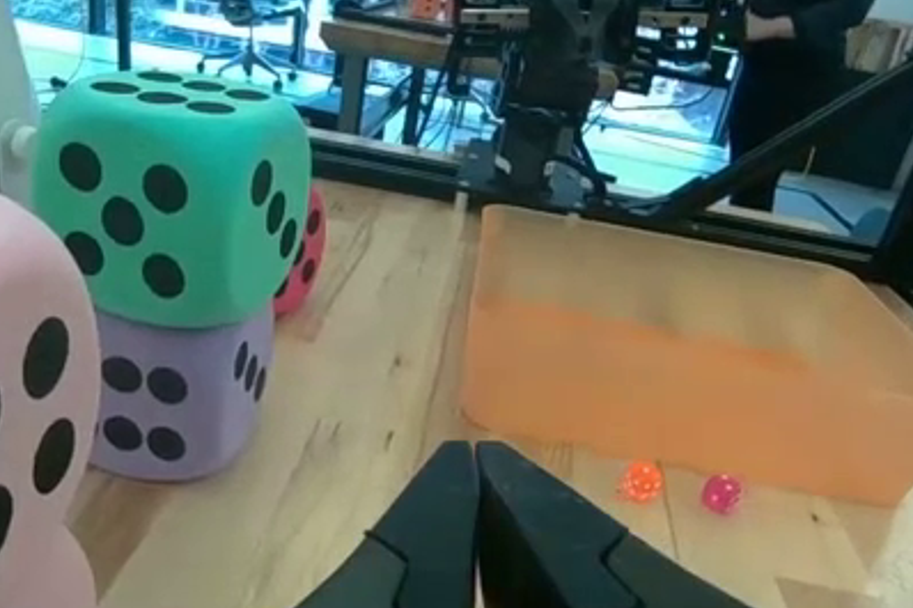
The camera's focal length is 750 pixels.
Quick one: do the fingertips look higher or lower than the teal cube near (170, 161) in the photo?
In the photo, the fingertips appear lower than the teal cube near (170, 161).

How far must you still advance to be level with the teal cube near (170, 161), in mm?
Close to 153 millimetres.

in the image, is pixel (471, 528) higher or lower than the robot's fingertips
Pixel (471, 528) is lower in the image.

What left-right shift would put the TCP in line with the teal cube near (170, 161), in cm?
It comes to 9.1 centimetres left.

